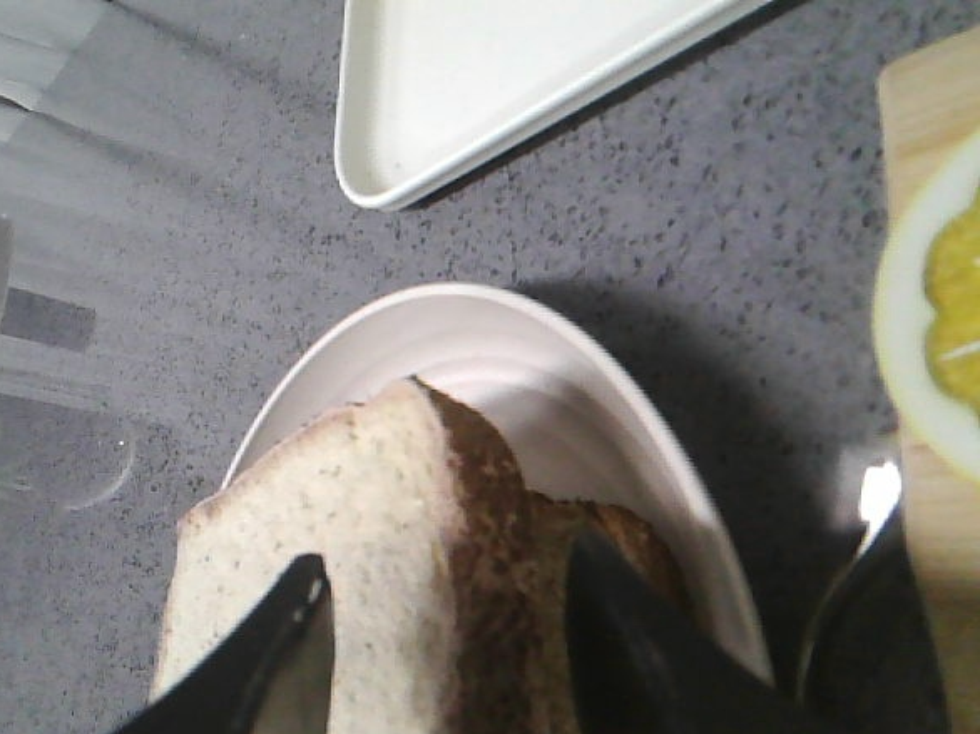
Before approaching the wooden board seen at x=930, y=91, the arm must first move 7.2 centimetres to the right and 6.8 centimetres up.
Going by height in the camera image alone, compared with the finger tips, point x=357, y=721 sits lower.
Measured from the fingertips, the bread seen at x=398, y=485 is 3.8 centimetres away.
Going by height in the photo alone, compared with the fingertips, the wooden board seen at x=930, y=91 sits higher.
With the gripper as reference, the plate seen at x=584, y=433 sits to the right.
